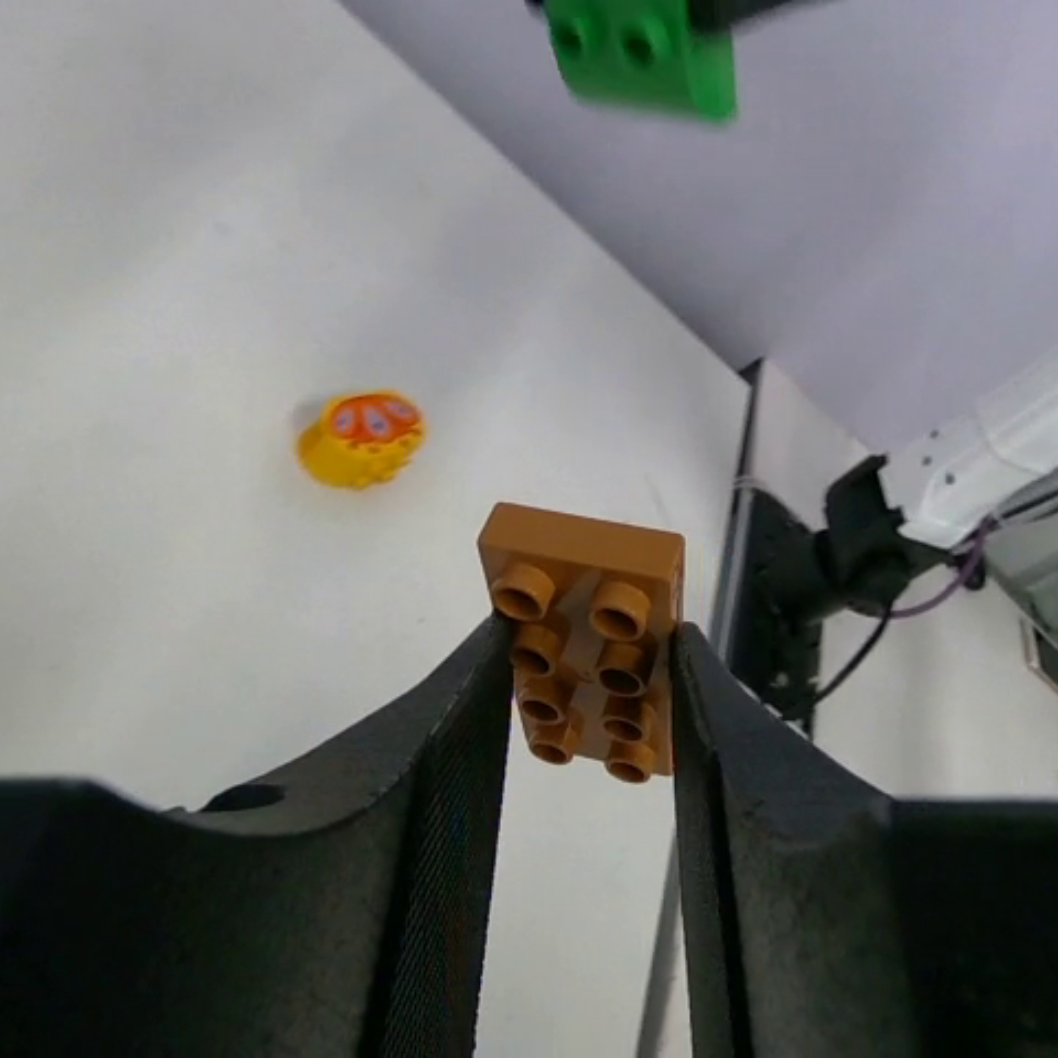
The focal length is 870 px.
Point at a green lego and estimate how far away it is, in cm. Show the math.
Position in the image: (624, 54)
Opposite edges: (558, 60), (732, 60)
Span in pixels = 732 - 558 = 174 px
True span ≈ 3.1 cm
Distance = focal length * true span / span in pixels = 870 * 3.1 / 174 = 15.5 cm
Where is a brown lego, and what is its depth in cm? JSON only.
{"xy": [591, 589], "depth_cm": 13.8}
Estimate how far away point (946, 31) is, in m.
0.64
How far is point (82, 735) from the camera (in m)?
0.33
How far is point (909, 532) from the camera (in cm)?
56.5
